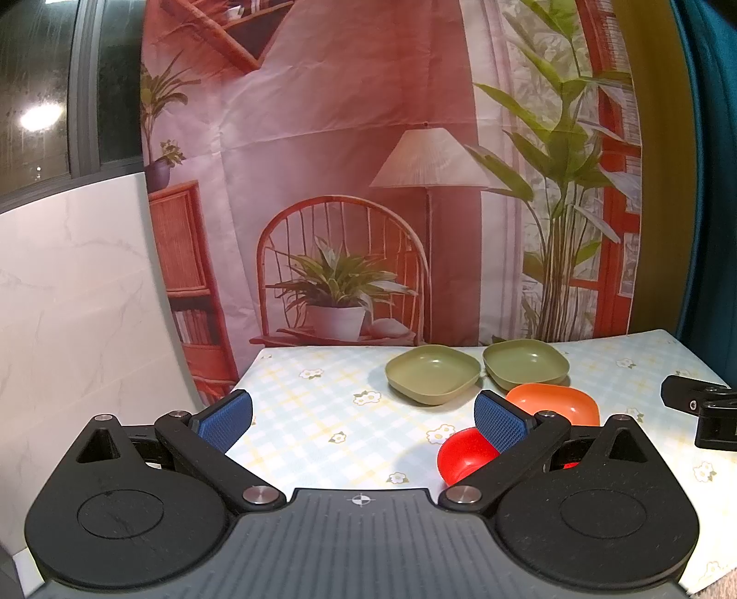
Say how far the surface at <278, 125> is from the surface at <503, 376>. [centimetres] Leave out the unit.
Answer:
64.2
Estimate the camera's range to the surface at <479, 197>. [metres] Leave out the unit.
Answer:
0.614
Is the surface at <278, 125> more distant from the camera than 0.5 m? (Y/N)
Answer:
Y
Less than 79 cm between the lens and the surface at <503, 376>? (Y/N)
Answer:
Y
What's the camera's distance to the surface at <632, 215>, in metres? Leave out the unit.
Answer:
0.538
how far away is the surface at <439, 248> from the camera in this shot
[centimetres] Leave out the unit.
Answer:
67.1
